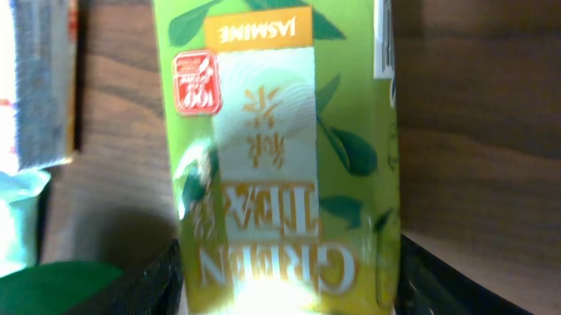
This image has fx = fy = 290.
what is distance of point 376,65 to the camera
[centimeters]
6.5

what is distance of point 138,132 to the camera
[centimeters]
12.5

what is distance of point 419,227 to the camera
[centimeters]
10.5

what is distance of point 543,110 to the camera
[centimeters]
8.9

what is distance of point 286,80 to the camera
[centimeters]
6.8

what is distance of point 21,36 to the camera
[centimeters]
10.0

